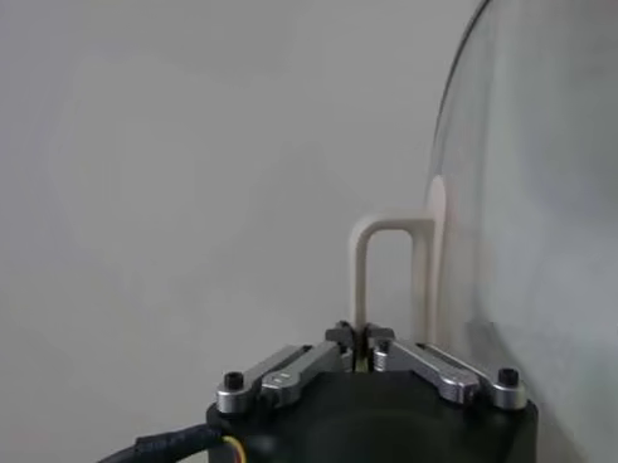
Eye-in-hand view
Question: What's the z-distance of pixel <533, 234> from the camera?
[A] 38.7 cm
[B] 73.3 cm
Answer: [A] 38.7 cm

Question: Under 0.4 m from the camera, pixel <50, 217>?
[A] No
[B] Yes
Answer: [A] No

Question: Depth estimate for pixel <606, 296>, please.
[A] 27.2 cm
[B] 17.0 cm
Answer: [A] 27.2 cm

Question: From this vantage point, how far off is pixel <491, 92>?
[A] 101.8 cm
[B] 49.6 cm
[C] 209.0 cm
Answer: [B] 49.6 cm

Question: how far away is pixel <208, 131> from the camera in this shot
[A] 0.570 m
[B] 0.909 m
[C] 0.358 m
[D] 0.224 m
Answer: [A] 0.570 m

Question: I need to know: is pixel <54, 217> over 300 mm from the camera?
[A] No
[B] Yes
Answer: [B] Yes

